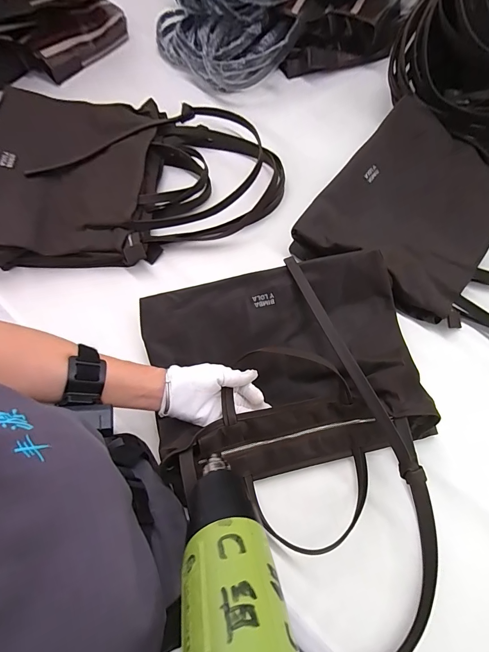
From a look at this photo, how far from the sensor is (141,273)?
24.90 inches

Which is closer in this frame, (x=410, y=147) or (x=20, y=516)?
(x=20, y=516)

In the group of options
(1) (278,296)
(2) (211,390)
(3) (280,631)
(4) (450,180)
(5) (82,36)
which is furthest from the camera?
(5) (82,36)

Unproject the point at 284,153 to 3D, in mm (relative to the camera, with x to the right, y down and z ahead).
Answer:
(102, -365, 776)

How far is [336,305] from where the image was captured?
48.0cm

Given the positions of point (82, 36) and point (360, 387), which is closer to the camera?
point (360, 387)

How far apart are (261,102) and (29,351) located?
0.74 m

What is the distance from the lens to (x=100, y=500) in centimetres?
22.0

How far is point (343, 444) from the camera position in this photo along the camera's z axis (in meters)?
0.40

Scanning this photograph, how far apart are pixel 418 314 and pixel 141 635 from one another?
49.7 cm

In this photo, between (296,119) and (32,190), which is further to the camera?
(296,119)

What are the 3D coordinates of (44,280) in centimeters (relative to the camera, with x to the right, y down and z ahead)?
(-34.3, -6.5, 65.9)

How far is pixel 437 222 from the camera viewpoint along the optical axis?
0.55m

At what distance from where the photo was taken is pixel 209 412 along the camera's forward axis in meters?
0.43

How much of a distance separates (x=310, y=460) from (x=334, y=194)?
1.430 feet

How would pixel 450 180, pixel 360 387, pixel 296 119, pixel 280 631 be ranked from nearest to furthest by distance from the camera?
1. pixel 280 631
2. pixel 360 387
3. pixel 450 180
4. pixel 296 119

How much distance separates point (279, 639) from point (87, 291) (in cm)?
60.9

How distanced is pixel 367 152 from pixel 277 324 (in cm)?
35.8

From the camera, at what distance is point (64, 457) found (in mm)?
216

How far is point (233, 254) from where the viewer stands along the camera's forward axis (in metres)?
0.62

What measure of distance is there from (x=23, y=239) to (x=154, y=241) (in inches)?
7.90

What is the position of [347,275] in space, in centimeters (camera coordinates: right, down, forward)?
(15.6, -6.7, 46.6)

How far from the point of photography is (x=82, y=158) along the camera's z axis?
724 mm
